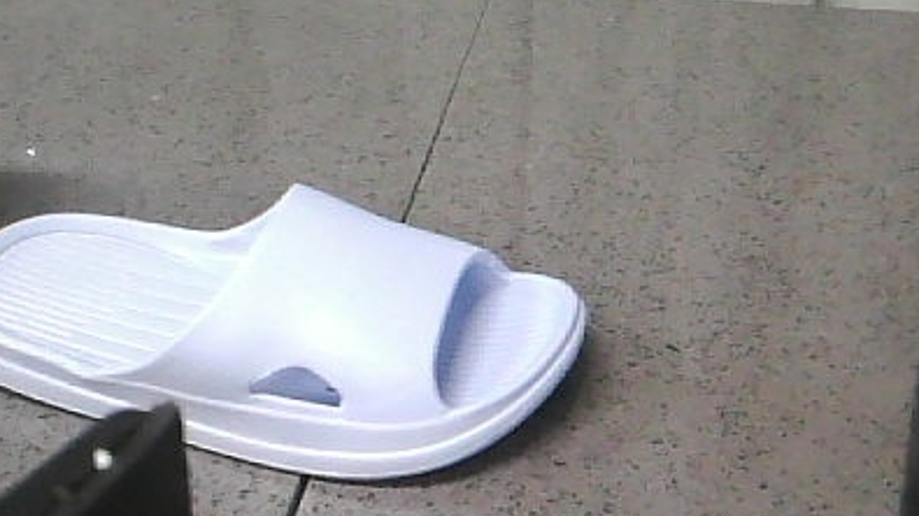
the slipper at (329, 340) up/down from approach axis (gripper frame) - down 12 cm
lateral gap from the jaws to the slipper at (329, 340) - left 7 cm
